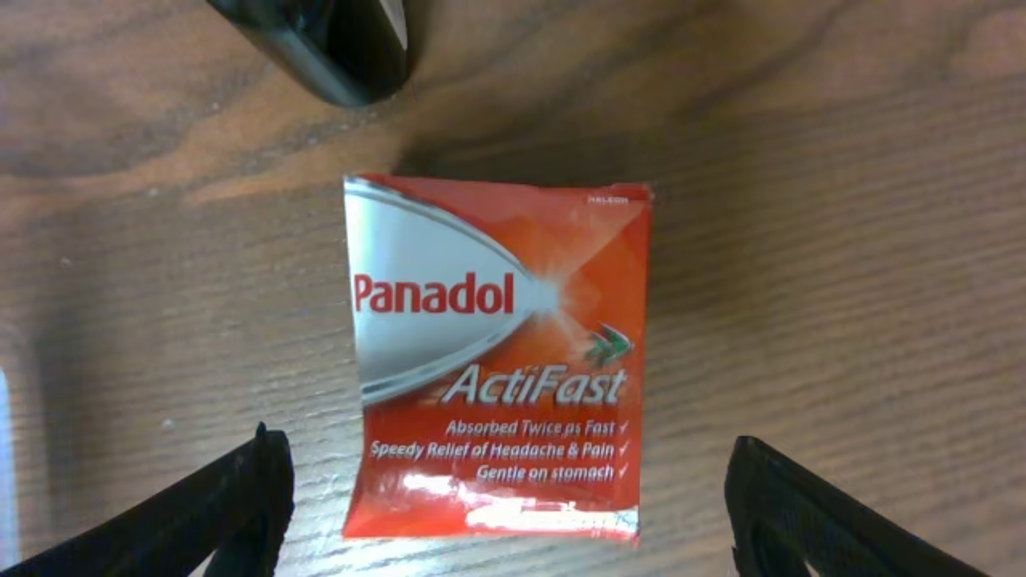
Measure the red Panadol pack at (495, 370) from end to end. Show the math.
Physical size ≈ 7.8 cm
Edge pixels: (494, 533), (498, 185)
Size in the image = √((498 − 494)² + (533 − 185)²) = 348 px
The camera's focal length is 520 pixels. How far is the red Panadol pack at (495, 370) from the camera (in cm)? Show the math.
Distance = focal length × physical size ÷ size in the image = 520 × 7.8 ÷ 348 = 11.7 cm
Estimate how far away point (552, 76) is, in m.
0.147
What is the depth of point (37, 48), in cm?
15.1
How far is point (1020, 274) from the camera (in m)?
0.145
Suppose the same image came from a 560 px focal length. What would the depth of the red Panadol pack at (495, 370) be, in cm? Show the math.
Distance = focal length × physical size ÷ size in the image = 560 × 7.8 ÷ 348 = 12.6 cm
